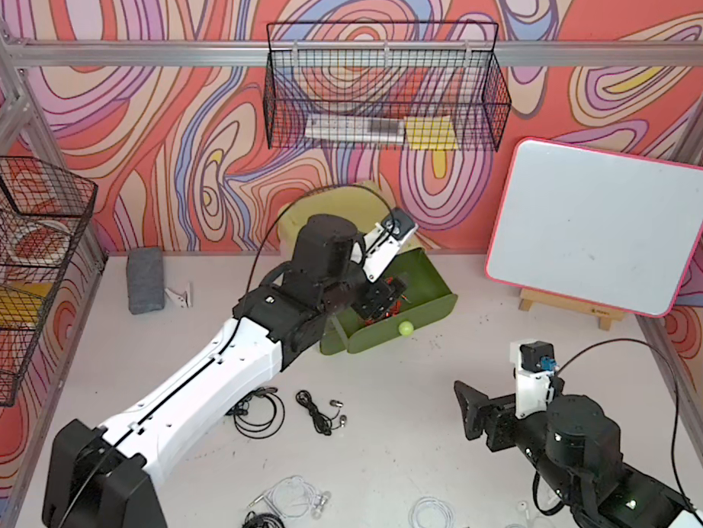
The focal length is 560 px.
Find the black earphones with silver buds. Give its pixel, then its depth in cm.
(324, 425), 95.3 cm
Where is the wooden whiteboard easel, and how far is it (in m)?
(605, 315), 1.068 m
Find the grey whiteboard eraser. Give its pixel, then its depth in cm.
(144, 266), 116.6 cm
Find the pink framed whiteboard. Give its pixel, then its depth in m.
(609, 234), 1.010 m
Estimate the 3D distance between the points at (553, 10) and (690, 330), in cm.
64.2
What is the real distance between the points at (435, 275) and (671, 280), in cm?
45.7
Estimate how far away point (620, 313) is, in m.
1.057
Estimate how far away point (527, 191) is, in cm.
102.3
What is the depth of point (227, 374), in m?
0.521
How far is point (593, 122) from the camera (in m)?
1.031
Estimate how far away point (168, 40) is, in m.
0.906
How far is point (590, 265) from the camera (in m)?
1.048
